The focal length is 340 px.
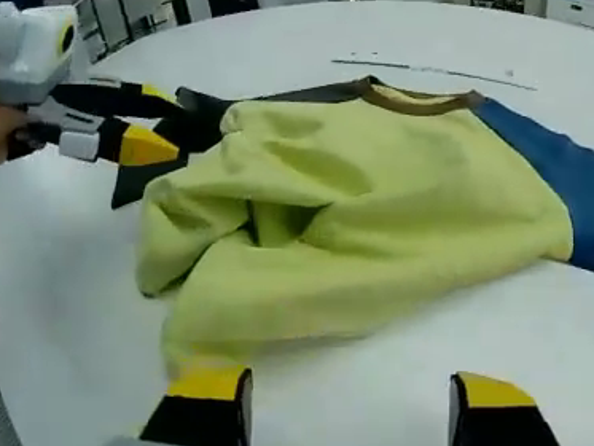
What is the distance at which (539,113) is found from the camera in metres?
0.270

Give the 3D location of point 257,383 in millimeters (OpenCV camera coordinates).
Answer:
(-22, 79, 153)

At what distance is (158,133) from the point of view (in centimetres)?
34.1

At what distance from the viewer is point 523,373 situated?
0.397 ft

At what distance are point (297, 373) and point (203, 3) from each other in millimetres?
3335

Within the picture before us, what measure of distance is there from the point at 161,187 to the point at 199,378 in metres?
0.137

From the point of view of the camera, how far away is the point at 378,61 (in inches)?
16.80

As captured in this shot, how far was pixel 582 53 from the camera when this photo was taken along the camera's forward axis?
1.304 ft

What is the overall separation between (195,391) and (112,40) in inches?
270.36

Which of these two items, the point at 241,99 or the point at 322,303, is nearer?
the point at 322,303

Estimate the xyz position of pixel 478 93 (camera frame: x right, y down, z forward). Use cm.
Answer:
(18.9, -13.9, 29.9)

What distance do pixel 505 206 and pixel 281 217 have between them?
14.2 centimetres

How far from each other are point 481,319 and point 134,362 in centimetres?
19.7

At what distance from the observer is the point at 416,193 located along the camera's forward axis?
187 millimetres

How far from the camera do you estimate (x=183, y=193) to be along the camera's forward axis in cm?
19.4

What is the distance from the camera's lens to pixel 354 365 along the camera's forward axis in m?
0.149

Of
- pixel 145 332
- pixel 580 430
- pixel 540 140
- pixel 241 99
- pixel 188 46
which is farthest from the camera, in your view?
pixel 188 46

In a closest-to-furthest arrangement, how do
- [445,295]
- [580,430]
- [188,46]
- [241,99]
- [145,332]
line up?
[580,430], [445,295], [145,332], [241,99], [188,46]

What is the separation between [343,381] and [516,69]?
0.457 meters

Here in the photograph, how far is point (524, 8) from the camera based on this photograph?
293.2cm

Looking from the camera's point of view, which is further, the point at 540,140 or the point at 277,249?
the point at 540,140

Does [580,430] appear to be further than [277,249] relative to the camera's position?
No

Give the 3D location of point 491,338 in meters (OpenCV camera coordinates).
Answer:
(0.094, 0.058, 0.138)
